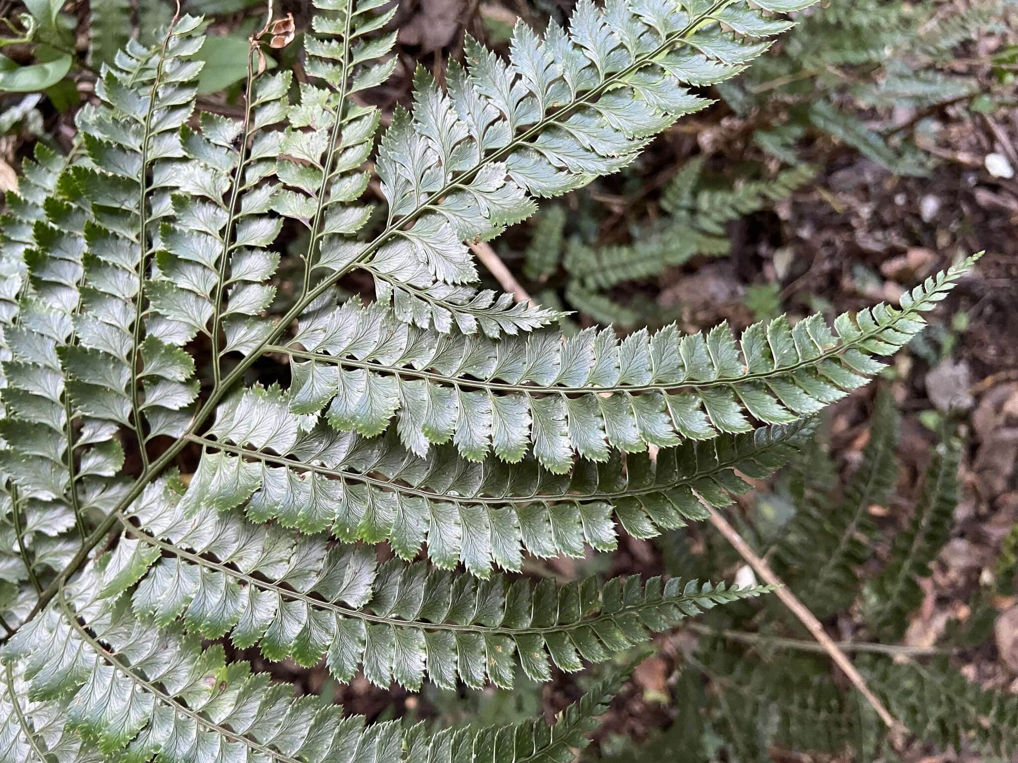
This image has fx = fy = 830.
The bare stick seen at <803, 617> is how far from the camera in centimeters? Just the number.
38.7

